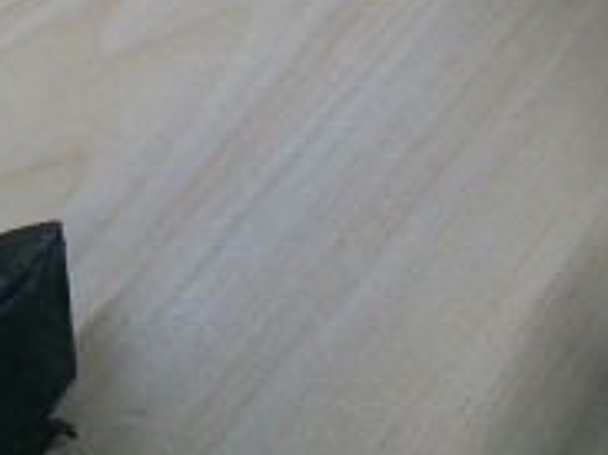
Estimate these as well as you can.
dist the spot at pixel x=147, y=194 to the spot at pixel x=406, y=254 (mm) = 42
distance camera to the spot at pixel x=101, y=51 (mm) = 129
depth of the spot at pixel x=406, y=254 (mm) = 111
